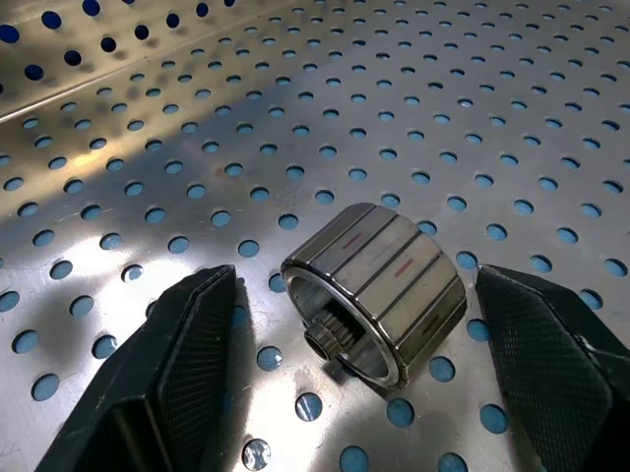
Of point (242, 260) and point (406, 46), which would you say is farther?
point (406, 46)

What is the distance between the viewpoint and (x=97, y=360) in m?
0.093

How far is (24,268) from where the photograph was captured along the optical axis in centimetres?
10.8

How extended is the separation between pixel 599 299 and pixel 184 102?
154 millimetres

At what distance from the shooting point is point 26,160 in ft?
0.439

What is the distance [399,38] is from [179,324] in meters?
0.168

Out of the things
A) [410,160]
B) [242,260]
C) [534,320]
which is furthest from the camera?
[410,160]

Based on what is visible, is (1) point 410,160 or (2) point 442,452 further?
(1) point 410,160

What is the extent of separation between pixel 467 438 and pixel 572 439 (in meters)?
0.024

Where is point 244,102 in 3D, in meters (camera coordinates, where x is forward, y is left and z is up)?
(0.152, 0.026, 0.053)

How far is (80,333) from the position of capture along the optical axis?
97 millimetres

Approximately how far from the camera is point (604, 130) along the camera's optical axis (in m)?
0.145

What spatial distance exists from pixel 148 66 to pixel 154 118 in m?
0.035

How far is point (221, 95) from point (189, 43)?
0.041 metres

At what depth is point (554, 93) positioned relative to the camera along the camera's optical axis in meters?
0.158

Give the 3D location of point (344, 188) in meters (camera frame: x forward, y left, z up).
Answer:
(0.126, -0.011, 0.016)

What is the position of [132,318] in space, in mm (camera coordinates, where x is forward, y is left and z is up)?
(100, 46, -21)

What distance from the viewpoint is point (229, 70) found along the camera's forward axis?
16.4 cm

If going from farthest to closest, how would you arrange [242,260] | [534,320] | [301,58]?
[301,58], [242,260], [534,320]

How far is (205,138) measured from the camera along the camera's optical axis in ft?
0.461

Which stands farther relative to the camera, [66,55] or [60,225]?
[66,55]

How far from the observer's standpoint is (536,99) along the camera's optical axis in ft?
0.510

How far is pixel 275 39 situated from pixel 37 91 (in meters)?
0.100
